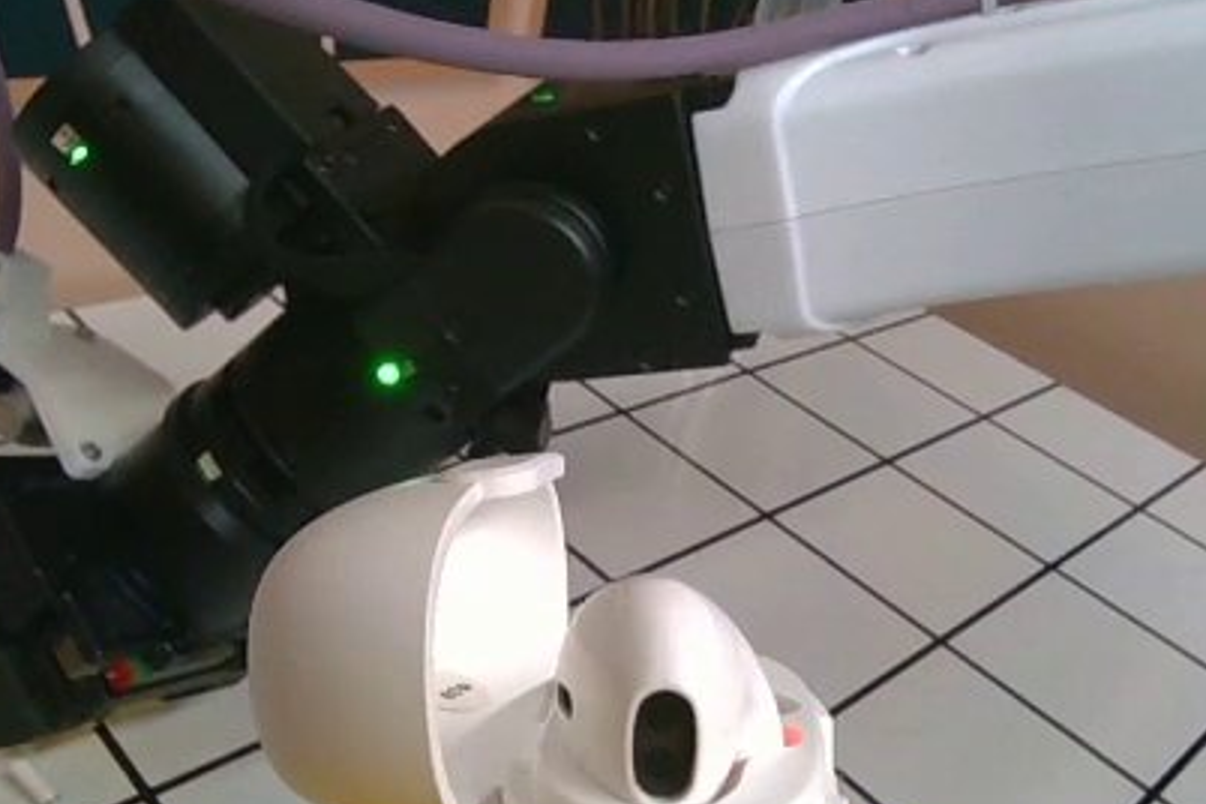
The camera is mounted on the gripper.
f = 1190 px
1. If the lid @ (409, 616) were pushed directly toward the centre of the photo, which way would it move in the image, left or right?
(A) left (B) right
(B)
2. Pulling the lid toward the side edge of the photo it's farthest from: right or left?
(A) left (B) right
(B)
